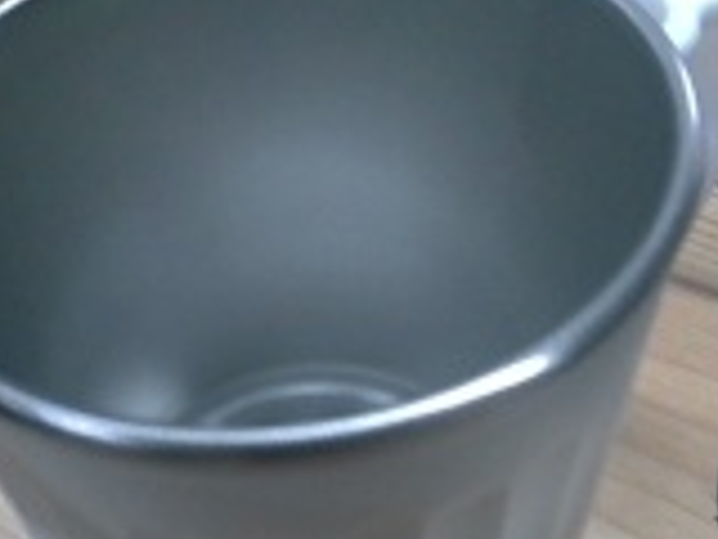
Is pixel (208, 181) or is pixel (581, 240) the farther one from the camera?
Pixel (208, 181).
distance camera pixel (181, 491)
76 millimeters.
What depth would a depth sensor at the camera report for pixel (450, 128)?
140 millimeters.
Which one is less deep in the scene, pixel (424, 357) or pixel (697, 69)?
Pixel (697, 69).
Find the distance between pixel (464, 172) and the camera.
143 millimeters.
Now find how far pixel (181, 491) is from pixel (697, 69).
94 millimeters.
